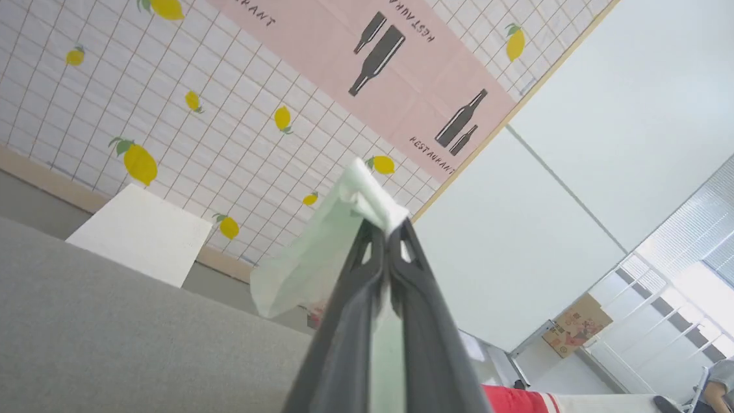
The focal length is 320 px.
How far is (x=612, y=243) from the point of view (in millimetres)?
1480

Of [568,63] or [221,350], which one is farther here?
[568,63]

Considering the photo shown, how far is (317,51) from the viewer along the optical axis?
2.404ft

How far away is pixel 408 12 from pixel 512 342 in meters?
1.721

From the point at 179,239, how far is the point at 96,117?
342mm

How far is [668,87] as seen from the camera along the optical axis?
111.8 cm

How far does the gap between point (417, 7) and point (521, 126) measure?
604 millimetres

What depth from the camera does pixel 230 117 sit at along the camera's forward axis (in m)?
0.778

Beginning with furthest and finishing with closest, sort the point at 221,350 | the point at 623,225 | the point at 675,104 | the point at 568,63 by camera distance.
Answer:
the point at 623,225 > the point at 675,104 > the point at 568,63 > the point at 221,350

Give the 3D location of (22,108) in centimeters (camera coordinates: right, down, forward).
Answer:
(-79.0, -22.3, 70.1)

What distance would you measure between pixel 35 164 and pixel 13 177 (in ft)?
0.174

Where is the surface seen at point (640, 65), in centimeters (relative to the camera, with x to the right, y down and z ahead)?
(95.6, -49.2, 106.2)

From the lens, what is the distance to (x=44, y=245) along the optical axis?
13.29 inches

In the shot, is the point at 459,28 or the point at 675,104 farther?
the point at 675,104

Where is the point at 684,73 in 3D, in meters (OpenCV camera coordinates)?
(1.168, -0.489, 1.100)

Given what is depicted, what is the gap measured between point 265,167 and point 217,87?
0.220m

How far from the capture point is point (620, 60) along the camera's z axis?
1.043 meters

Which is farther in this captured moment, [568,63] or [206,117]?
[568,63]

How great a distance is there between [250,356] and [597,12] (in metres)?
1.077

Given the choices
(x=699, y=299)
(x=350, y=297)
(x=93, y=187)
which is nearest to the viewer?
(x=350, y=297)

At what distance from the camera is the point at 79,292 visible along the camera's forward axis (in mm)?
324

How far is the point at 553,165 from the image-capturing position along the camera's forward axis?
1213mm

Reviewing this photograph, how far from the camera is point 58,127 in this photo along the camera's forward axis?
73.2cm
